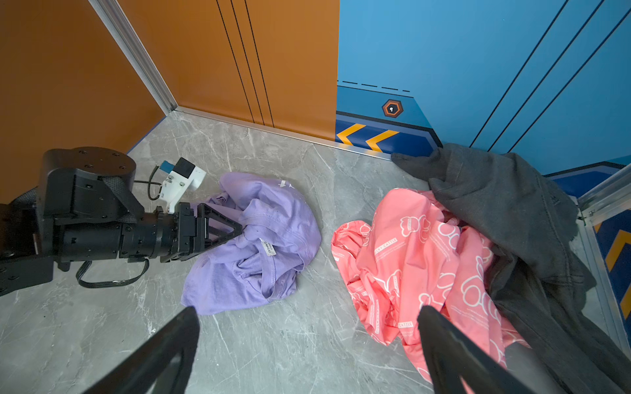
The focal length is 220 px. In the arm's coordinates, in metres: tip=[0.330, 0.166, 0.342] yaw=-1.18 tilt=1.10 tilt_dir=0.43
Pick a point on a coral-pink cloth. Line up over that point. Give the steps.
Coral-pink cloth: at (410, 263)
Where the gripper would land: (323, 351)
Offset right in the image ≈ 0.119 m
Offset up in the image ≈ 0.080 m
Image right, in the arm's axes = (cos(yaw), sin(yaw)) = (cos(-1.18), sin(-1.18)) = (0.381, -0.925)
Image up, in the arm's axes = (-sin(yaw), cos(yaw)) = (0.925, 0.381)
Move = offset right × image right + offset up × image up = 0.119 × (0.381, -0.925) + 0.080 × (0.925, 0.381) = (0.119, -0.080) m
Goal = tip + move = (0.330, 0.166) + (0.119, -0.080) = (0.449, 0.086) m
Length of the move = √(0.119² + (-0.080)²) = 0.143 m
Lined up before moving (within 0.02 m)? 0.143 ≥ 0.02, so no
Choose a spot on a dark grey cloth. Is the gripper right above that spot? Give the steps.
Dark grey cloth: at (487, 186)
Where the gripper would land: (323, 351)
Offset right in the image ≈ 0.257 m
Offset up in the image ≈ 0.180 m
Image right, in the arm's axes = (cos(yaw), sin(yaw)) = (cos(-1.18), sin(-1.18)) = (0.381, -0.925)
Image up, in the arm's axes = (-sin(yaw), cos(yaw)) = (0.925, 0.381)
Move = offset right × image right + offset up × image up = 0.257 × (0.381, -0.925) + 0.180 × (0.925, 0.381) = (0.264, -0.169) m
Goal = tip + move = (0.330, 0.166) + (0.264, -0.169) = (0.594, -0.003) m
Length of the move = √(0.264² + (-0.169)²) = 0.313 m
Lined up (within 0.02 m)? 0.313 ≥ 0.02, so no
